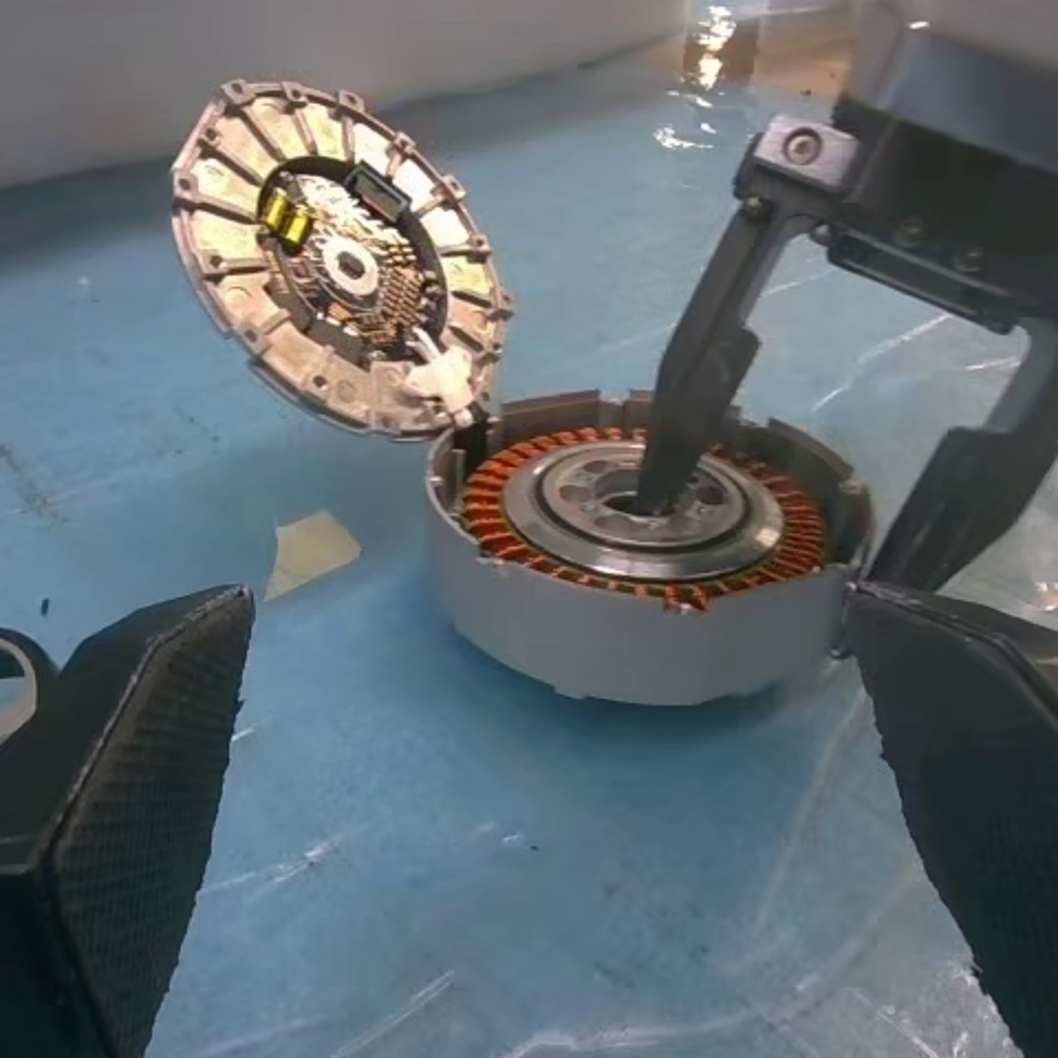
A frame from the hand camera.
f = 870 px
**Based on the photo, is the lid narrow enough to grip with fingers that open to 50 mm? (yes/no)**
no

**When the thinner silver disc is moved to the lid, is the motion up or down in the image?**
up

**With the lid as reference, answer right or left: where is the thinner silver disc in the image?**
right

